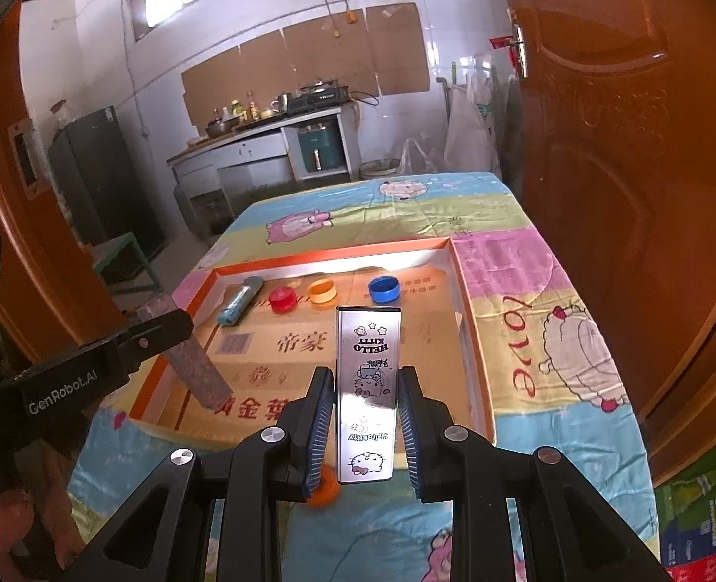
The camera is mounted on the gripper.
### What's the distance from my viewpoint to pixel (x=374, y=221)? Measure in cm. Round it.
Its depth is about 45 cm.

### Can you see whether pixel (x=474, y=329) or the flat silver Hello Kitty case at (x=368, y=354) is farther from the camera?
Pixel (x=474, y=329) is more distant.

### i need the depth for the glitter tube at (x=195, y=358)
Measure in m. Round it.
Roughly 0.16 m from the viewpoint.

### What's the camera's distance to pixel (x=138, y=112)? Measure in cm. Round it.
Its depth is about 183 cm.

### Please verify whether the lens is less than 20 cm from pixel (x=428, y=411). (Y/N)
Y.

